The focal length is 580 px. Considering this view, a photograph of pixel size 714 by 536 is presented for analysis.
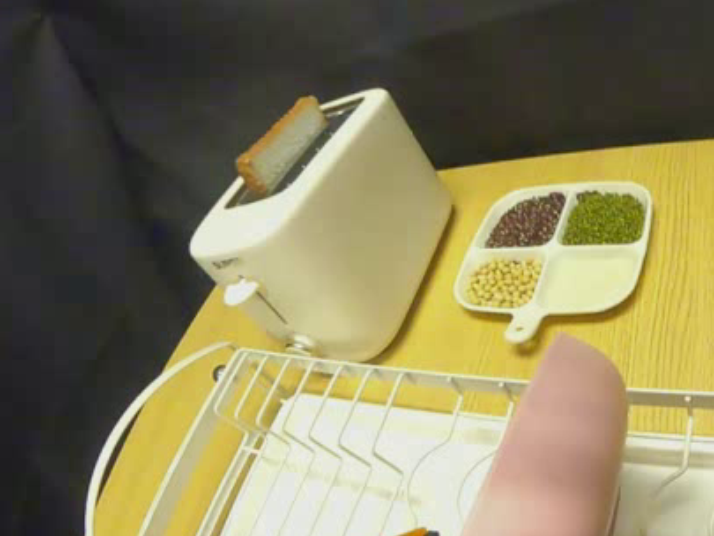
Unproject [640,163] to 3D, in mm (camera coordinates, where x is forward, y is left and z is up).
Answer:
(496, -262, 121)

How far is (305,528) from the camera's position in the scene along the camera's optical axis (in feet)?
1.231

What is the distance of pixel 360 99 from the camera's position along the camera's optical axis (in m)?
0.488

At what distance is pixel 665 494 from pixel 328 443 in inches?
9.87

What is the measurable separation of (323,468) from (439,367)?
125 millimetres

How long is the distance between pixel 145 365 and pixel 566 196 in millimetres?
765

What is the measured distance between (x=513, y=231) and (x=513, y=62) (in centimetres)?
21.4

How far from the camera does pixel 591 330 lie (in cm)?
37.6

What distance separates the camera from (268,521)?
39.9 centimetres

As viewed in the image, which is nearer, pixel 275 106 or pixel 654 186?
pixel 654 186

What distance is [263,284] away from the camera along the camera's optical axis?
421 millimetres

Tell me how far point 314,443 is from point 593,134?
44.2 cm

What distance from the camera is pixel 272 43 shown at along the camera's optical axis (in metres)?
0.638

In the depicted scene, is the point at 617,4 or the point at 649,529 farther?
the point at 617,4

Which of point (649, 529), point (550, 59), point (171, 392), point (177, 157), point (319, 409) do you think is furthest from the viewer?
point (177, 157)

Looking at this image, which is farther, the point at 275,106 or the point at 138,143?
the point at 138,143

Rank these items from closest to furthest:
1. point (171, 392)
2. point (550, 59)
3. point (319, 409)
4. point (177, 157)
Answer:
point (319, 409) → point (550, 59) → point (171, 392) → point (177, 157)

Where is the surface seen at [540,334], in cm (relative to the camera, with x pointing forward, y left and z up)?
(39.7, -13.0, -5.5)

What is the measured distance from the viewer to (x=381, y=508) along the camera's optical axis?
0.354 m

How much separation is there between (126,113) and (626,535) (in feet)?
2.899

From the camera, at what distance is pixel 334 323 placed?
0.446 meters

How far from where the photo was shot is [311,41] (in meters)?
0.617

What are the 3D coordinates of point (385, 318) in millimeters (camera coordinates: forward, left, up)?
(467, -22, -46)
